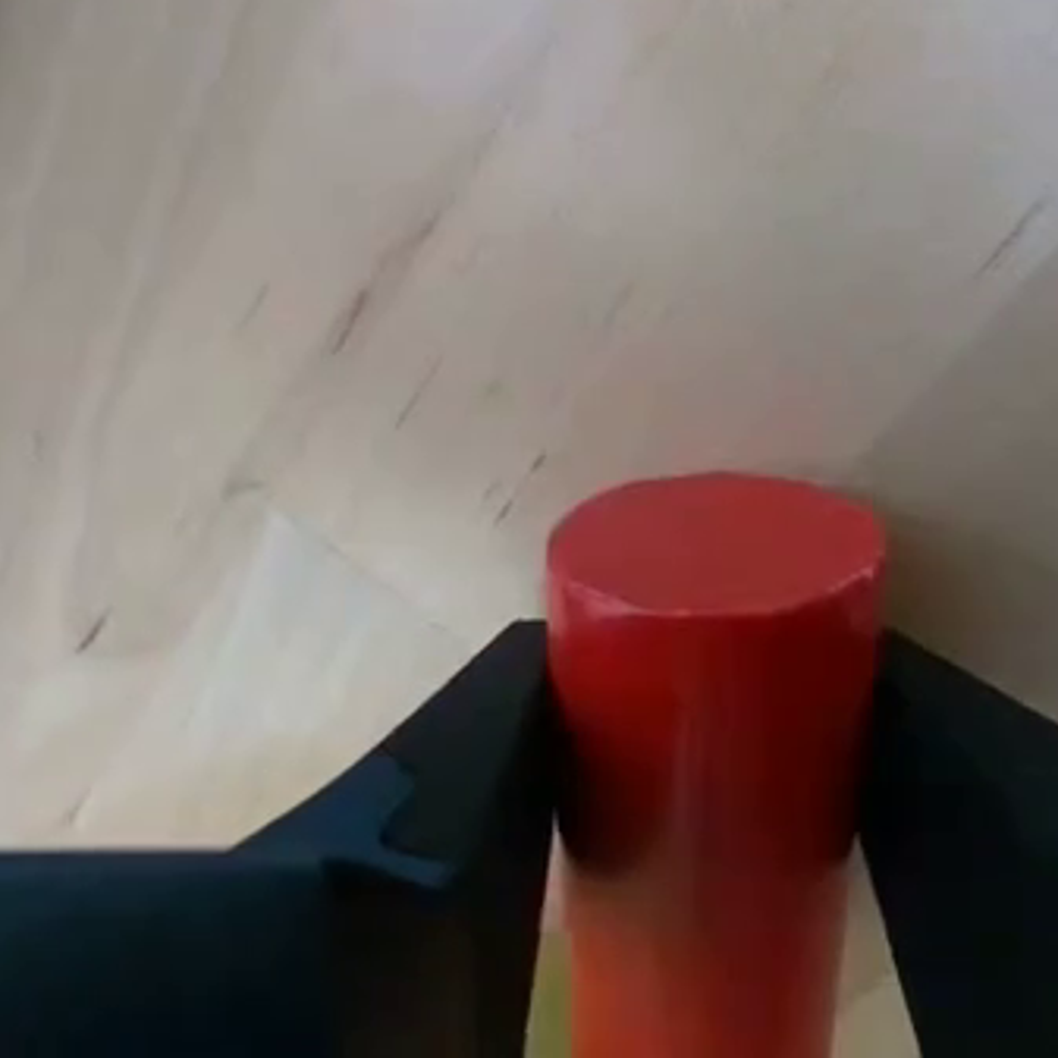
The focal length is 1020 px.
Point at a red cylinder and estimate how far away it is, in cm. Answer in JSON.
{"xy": [714, 566], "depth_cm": 8.0}
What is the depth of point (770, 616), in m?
0.075
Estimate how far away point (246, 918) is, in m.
0.035
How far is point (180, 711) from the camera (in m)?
0.111
